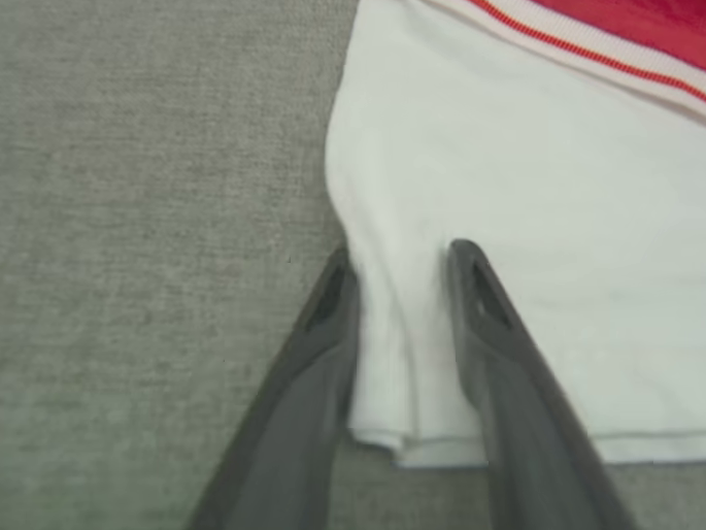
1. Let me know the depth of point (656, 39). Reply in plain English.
Maybe 5 in.
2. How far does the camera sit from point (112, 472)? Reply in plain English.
The depth is 3 in.
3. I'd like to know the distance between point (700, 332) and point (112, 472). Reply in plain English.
About 4 in apart.
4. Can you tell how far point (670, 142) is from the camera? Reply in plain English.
Approximately 4 in.
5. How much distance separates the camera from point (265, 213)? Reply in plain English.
Looks like 4 in.
